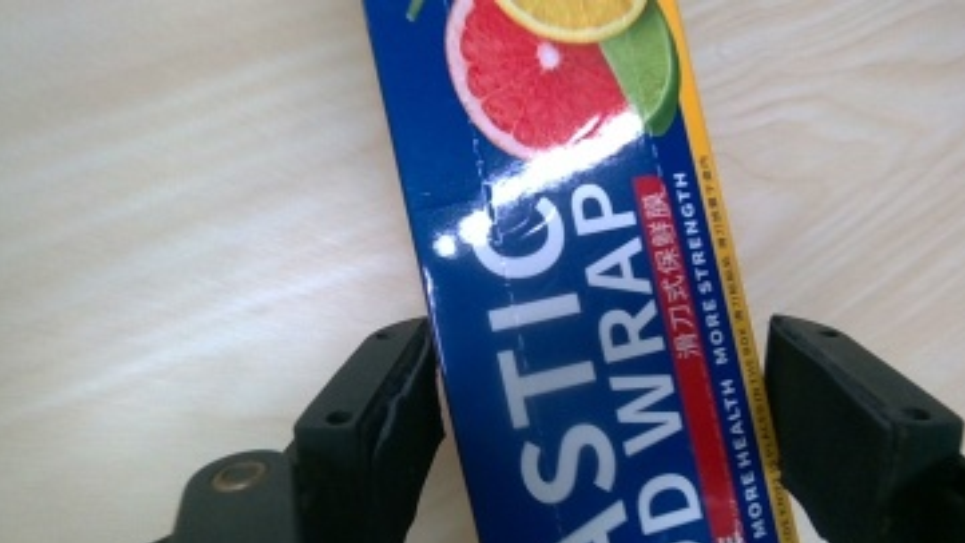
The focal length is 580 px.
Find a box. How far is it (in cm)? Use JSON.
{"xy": [568, 215], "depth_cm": 8.9}
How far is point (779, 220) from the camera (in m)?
0.157
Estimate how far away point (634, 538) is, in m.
0.086
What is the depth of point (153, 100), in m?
0.121
